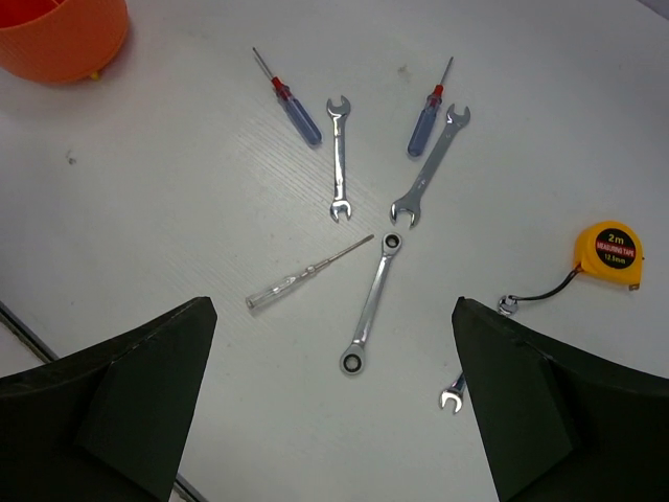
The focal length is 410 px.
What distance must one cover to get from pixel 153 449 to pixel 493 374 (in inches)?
3.52

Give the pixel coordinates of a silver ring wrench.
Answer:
(375,303)

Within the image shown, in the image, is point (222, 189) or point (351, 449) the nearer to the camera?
point (351, 449)

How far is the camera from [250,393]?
363 millimetres

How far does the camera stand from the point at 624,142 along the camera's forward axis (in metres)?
0.428

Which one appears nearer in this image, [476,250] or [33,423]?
[33,423]

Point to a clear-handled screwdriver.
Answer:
[304,274]

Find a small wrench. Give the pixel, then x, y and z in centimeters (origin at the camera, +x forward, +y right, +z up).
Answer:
[452,395], at (36.6, 10.8, -13.1)

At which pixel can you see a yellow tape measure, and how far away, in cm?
(608, 252), 38.0 cm

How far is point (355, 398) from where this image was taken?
365 millimetres

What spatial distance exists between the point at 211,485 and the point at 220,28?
17.88 inches

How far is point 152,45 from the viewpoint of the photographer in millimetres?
441

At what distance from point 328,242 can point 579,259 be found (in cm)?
23.8

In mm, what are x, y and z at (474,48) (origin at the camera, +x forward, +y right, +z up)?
(450, 158, 221)

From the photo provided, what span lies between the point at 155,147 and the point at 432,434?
380 millimetres

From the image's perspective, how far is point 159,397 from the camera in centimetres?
10.5

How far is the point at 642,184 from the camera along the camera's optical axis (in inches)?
16.45

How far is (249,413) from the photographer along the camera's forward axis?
1.179 ft

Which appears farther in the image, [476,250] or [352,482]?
[476,250]

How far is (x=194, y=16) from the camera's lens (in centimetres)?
45.0

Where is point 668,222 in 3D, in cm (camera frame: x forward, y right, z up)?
(40.9, 34.0, 2.7)
